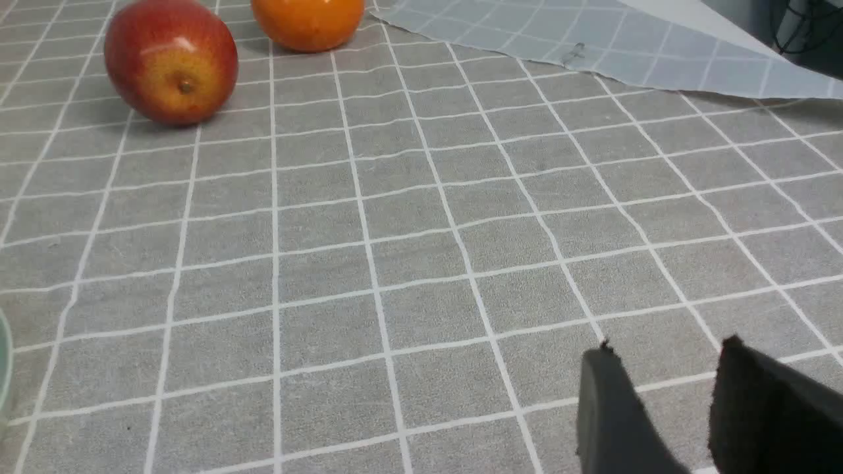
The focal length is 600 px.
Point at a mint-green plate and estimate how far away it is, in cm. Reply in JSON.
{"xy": [7, 346], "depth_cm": 25.5}
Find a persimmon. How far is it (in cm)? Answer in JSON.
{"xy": [308, 25], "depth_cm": 45.4}
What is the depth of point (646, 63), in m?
0.457
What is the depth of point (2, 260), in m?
0.311
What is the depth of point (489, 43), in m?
0.493
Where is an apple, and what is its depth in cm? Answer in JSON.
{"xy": [168, 47], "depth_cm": 35.7}
